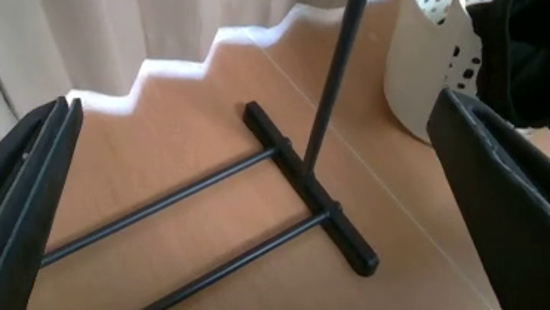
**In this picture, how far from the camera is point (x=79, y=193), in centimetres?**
About 87.6 cm from the camera.

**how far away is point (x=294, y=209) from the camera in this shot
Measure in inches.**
I'd say 35.7 in.

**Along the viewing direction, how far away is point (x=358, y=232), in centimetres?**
Estimated at 86.2 cm.

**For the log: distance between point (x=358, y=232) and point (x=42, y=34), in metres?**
Estimated: 0.650 m.

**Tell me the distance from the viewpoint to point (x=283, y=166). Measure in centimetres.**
I'd estimate 94.5 cm.

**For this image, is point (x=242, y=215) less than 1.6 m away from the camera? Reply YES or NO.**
YES

